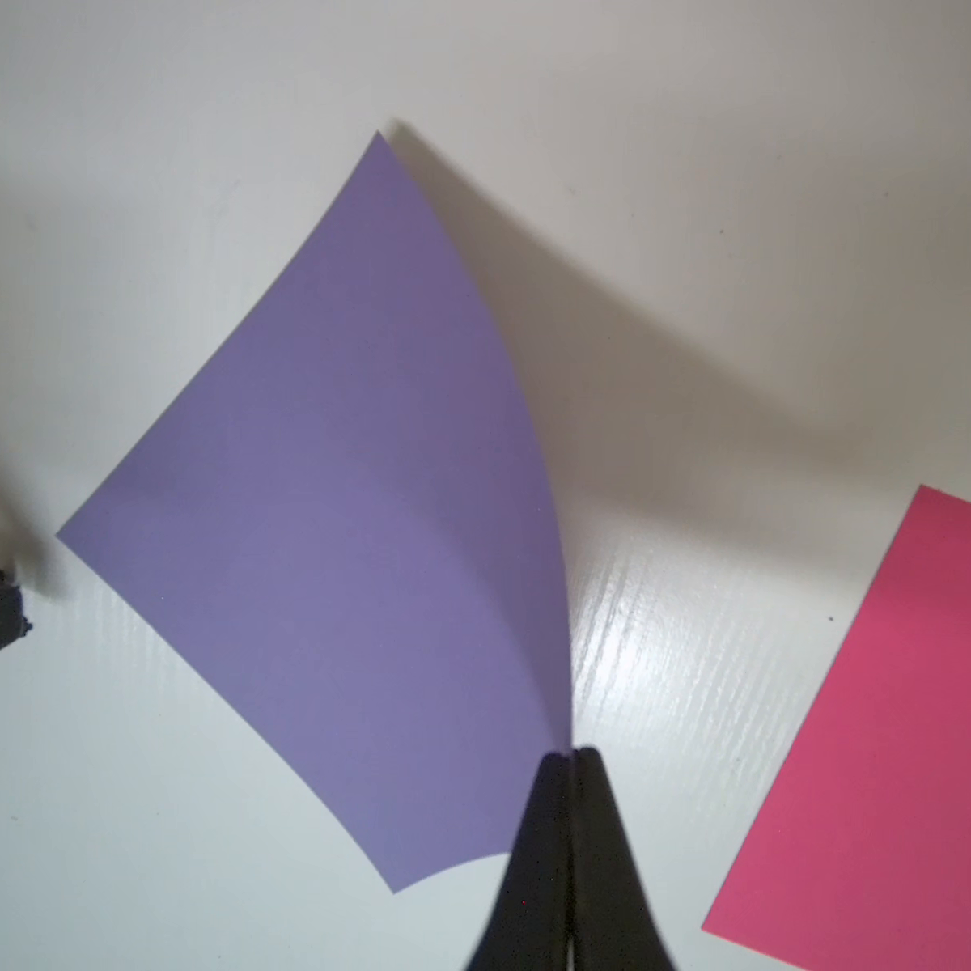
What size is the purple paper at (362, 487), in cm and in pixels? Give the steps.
Actual size: about 13.2 cm
Edges: (225, 342), (570, 707)
Size in pixels = sqrt((570 - 225)^2 + (707 - 342)^2) = 502 px
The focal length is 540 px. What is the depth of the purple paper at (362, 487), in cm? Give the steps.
Depth = focal length * actual size / size in pixels = 540 * 13.2 / 502 = 14.2 cm
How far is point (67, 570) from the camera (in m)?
0.162
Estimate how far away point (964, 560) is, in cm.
14.1
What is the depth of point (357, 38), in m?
0.125
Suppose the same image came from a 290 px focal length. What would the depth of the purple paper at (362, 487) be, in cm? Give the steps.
Depth = focal length * actual size / size in pixels = 290 * 13.2 / 502 = 7.6 cm
